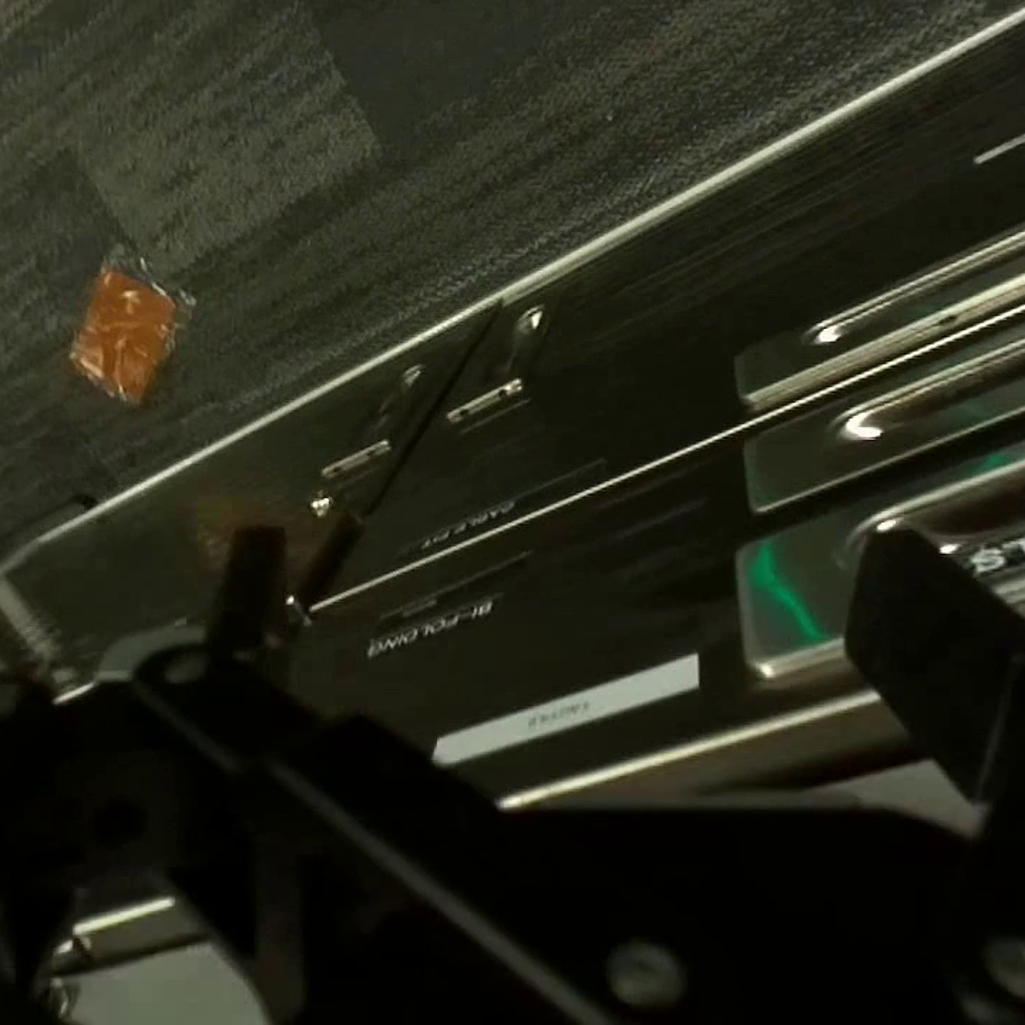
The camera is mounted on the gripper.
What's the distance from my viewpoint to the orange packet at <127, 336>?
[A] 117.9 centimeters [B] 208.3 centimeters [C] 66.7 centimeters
A
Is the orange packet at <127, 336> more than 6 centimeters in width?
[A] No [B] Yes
B
